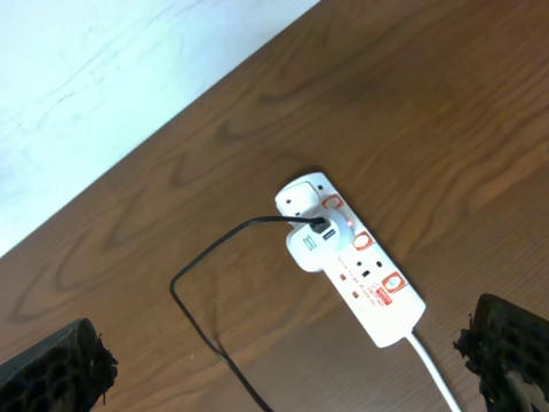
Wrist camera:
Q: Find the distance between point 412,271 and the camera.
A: 414 millimeters
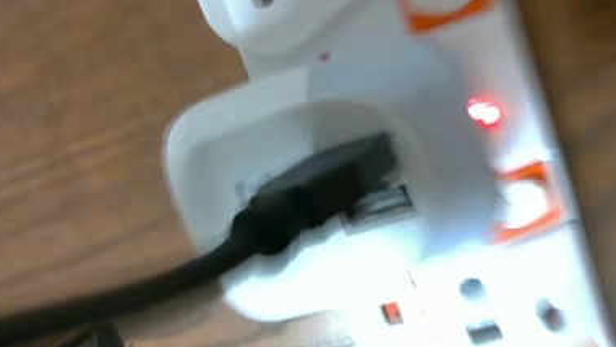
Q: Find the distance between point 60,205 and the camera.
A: 201 millimeters
